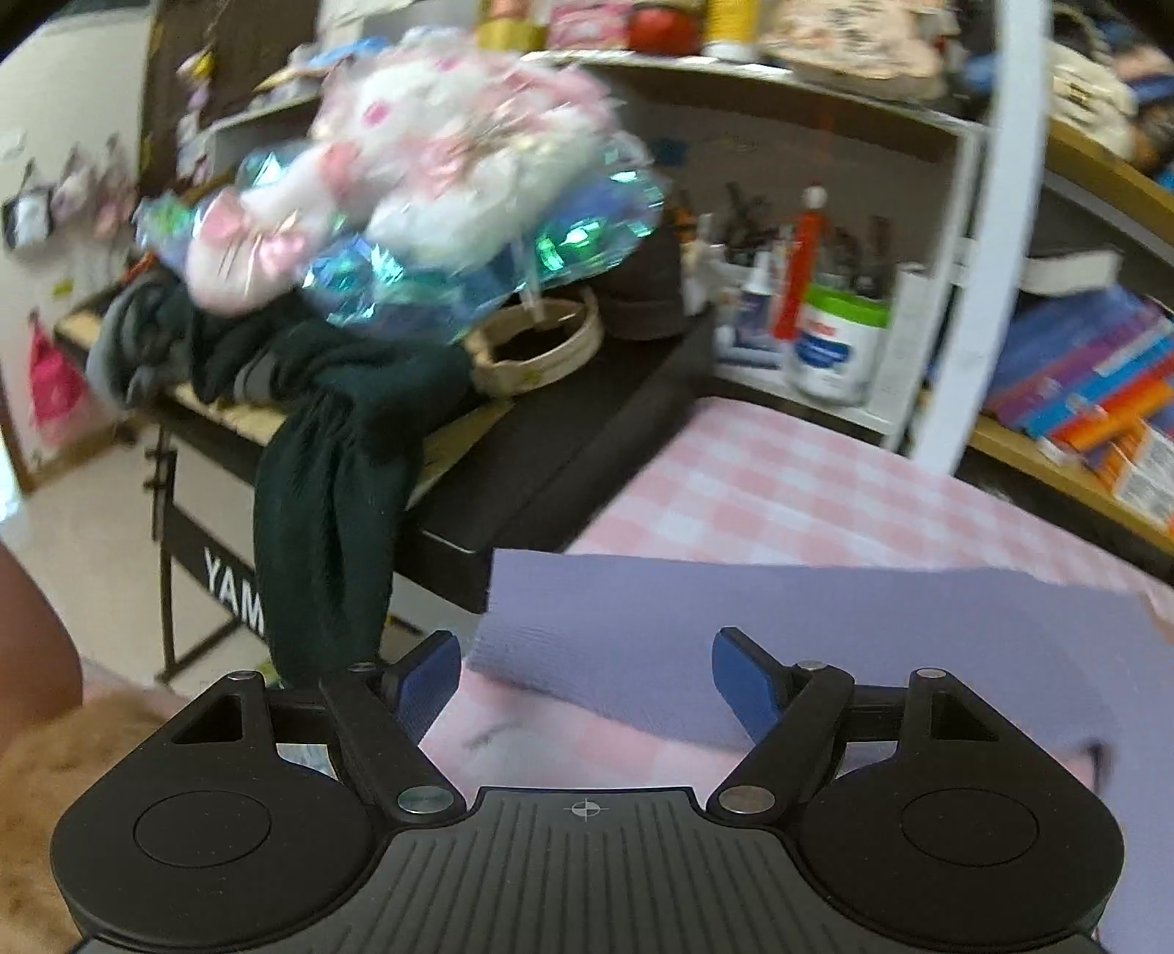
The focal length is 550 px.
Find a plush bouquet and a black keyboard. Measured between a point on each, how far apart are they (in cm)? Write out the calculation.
Plush bouquet: at (412, 191), depth ~ 27.1 cm
Black keyboard: at (514, 470), depth ~ 26.3 cm
Gap across the image ~ 18.0 cm
Depth gap = 27.1 - 26.3 = 0.8 cm
Total distance = sqrt(gap across the image**2 + depth gap**2) = sqrt(18.0**2 + 0.8**2) = 18.0 cm
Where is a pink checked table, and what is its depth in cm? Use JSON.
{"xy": [771, 485], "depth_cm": 33.1}
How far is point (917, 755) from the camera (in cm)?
6.1
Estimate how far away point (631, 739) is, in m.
0.167
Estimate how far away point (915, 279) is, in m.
0.399
